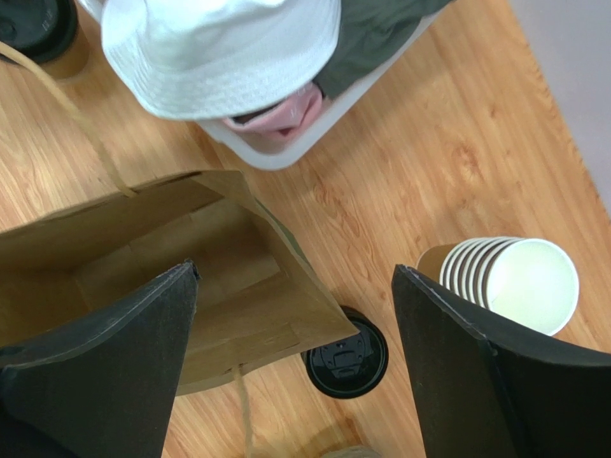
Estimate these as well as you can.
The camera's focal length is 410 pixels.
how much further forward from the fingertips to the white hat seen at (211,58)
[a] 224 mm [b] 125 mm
a

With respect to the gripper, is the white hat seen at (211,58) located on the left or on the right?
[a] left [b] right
a

